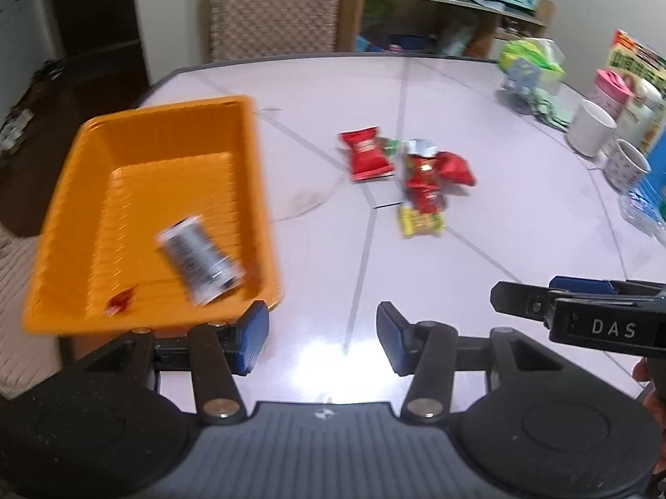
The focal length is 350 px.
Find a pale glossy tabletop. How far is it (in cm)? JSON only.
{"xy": [495, 218], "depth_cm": 39.3}
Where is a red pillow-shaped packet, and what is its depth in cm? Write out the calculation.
Location: (367, 154)
Edges: (348, 159), (384, 148)
Span in pixels = √((384 - 348)² + (159 - 148)²) = 38 px
True span ≈ 4.5 cm
Distance from the camera = focal length × true span / span in pixels = 350 × 4.5 / 38 = 41.4 cm
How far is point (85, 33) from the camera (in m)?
2.085
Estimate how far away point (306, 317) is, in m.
0.299
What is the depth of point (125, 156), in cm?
38.2
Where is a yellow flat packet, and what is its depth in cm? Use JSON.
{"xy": [422, 222], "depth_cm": 36.2}
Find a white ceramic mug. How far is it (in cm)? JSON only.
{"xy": [590, 127], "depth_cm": 47.4}
